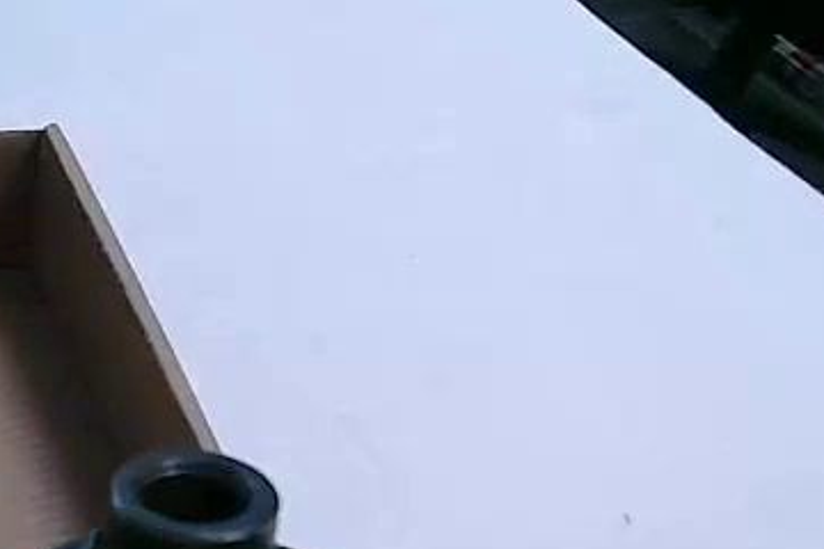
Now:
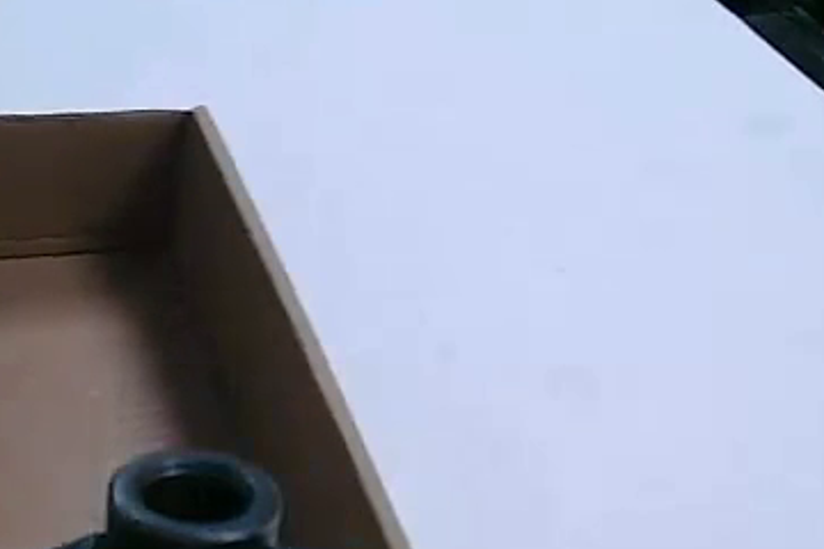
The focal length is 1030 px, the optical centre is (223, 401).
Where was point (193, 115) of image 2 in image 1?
[45, 133]
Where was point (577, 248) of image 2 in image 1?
[431, 237]
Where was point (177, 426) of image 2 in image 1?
[48, 438]
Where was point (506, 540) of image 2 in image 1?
[372, 521]
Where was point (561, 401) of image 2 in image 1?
[420, 385]
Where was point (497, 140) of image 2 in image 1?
[353, 139]
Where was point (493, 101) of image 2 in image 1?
[347, 101]
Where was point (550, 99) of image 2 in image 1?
[402, 95]
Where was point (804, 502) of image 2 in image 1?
[647, 461]
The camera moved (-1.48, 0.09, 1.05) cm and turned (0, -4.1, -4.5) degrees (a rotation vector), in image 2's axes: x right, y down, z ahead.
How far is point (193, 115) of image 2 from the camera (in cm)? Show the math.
Match in image 1: (45, 133)
Lens distortion: small
With the camera's turn undone = (45, 133) rotated by (0, 4.1, 4.5) degrees = (141, 125)
Shift in x = 141 - 193 = -52 px
Pixels from centre = 141 - 223 = -82 px
Depth = (focal length × move right - pixels from centre × move ahead) / shift = (1030 × (-1.48) - (-82) × 1.05) / (-52) = (-1524.4 - (-86.1)) / (-52) = -1438.3 / (-52) = 27.7 cm
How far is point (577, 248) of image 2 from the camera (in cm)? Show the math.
Match in image 1: (431, 237)
Lens distortion: small
With the camera's turn undone = (431, 237) rotated by (0, 4.1, 4.5) degrees = (521, 254)
Shift in x = 521 - 577 = -56 px
Pixels from centre = 521 - 223 = 298 px
Depth = (focal length × move right - pixels from centre × move ahead) / shift = (1030 × (-1.48) - 298 × 1.05) / (-56) = (-1524.4 - 312.9) / (-56) = -1837.3 / (-56) = 32.8 cm
